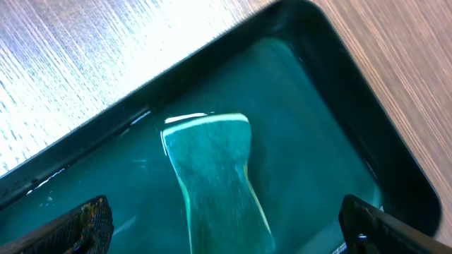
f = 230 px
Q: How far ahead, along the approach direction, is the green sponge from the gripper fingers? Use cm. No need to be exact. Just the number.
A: 5
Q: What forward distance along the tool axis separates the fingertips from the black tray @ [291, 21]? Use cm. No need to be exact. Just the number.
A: 11
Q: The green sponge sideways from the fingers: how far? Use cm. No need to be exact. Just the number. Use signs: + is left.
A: +1
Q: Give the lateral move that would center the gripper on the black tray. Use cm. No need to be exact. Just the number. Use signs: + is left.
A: -5
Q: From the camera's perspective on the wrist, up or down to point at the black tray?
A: up
